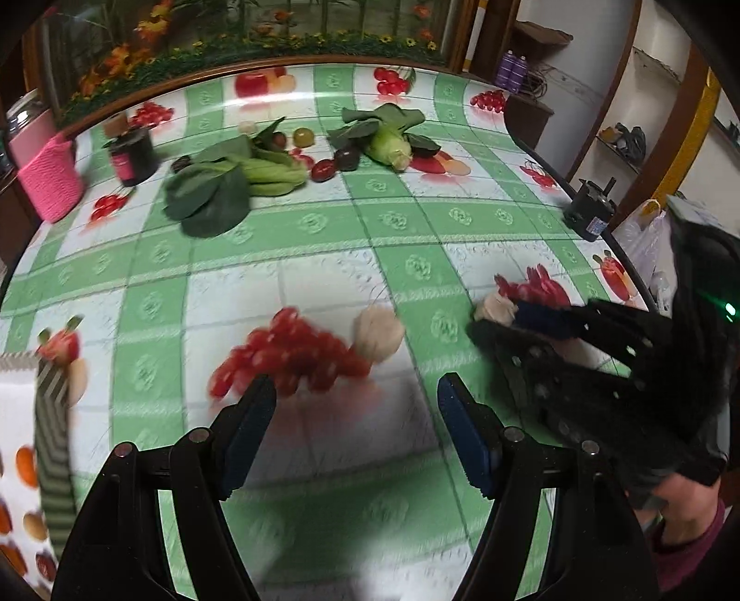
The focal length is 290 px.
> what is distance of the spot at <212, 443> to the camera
2.7 inches.
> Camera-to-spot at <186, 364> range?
5.7 inches.
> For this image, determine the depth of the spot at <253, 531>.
4.0 inches.
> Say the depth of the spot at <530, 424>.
5.7 inches.
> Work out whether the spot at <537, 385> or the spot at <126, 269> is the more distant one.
The spot at <126, 269>.
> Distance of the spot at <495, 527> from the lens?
1.6 inches.
